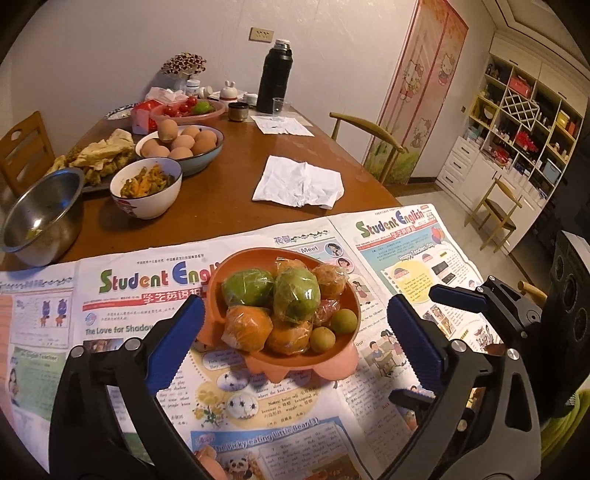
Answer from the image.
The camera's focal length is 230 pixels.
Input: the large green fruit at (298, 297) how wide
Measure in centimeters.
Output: 3.9 cm
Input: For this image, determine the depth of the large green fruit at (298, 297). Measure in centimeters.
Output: 17.7 cm
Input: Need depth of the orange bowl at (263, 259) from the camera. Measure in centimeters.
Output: 25.8 cm
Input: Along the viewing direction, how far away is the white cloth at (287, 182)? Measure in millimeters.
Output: 420 mm
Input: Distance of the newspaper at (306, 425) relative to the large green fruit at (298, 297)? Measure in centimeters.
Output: 12.4 cm
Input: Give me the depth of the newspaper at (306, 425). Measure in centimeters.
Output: 15.2 cm
